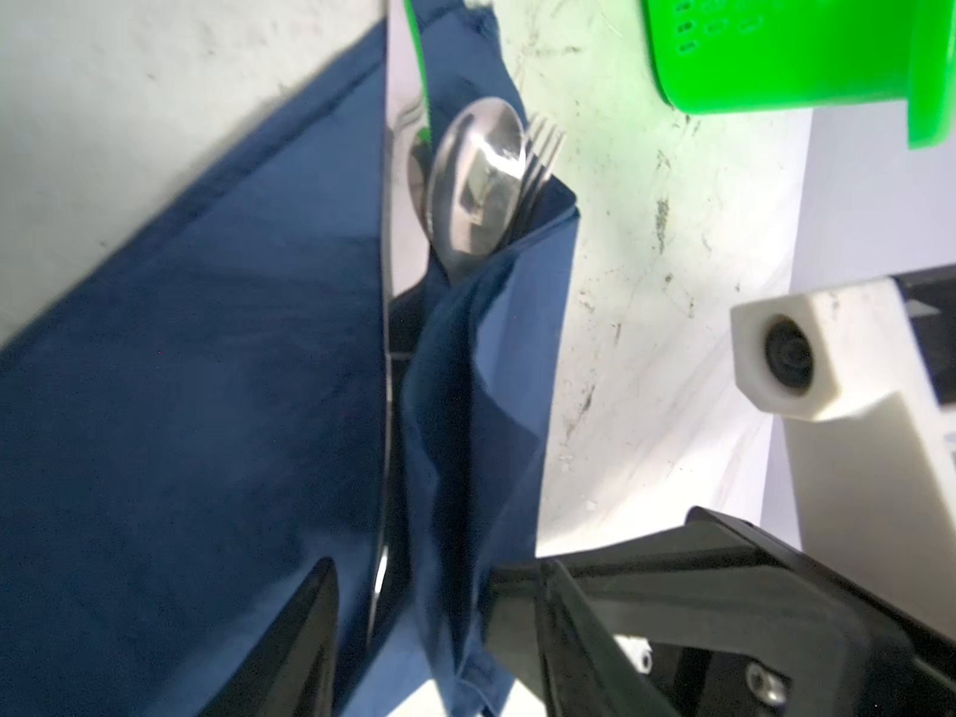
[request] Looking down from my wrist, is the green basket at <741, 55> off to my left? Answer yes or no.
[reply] no
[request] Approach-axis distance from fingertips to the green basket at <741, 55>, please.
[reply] Roughly 14.8 cm ahead of the tips.
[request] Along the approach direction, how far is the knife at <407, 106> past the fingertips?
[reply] I'd say 6.6 cm.
